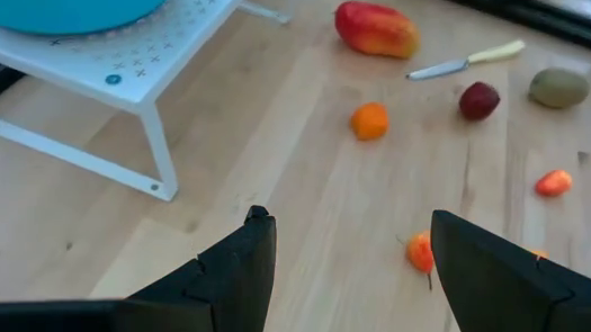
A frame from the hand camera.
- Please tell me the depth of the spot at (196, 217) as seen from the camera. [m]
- 0.337 meters.
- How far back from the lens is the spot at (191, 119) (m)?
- 0.398 meters.
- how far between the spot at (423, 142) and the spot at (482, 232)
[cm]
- 35.0 centimeters.
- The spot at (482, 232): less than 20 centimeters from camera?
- Yes.
